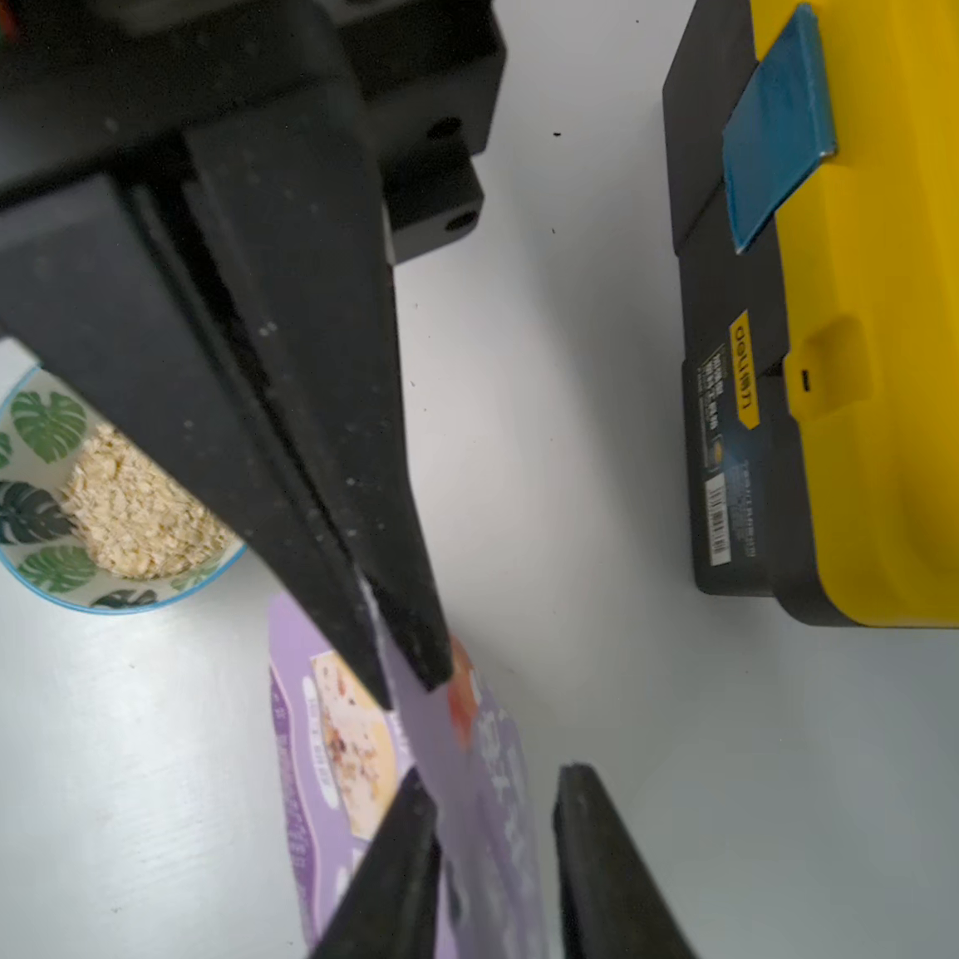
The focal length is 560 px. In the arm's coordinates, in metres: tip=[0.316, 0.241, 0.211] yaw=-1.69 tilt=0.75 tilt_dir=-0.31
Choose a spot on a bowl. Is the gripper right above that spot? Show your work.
Bowl: pixel (44, 421)
Where the gripper would land: (435, 690)
Offset right in the picture ≈ -0.183 m
Offset up in the picture ≈ 0.111 m
Picture right, in the arm's axes = (cos(yaw), sin(yaw)) = (cos(-1.69), sin(-1.69)) = (-0.119, -0.993)
Picture up, in the arm's axes = (-sin(yaw), cos(yaw)) = (0.993, -0.119)
Move = offset right · picture right + offset up · picture up = -0.183 · (-0.119, -0.993) + 0.111 · (0.993, -0.119) = (0.132, 0.169) m
Goal = tip + move = (0.316, 0.241) + (0.132, 0.169) = (0.448, 0.410) m
Length of the move = √(0.132² + 0.169²) = 0.214 m
Lined up (within 0.02 m)? 0.214 ≥ 0.02, so no
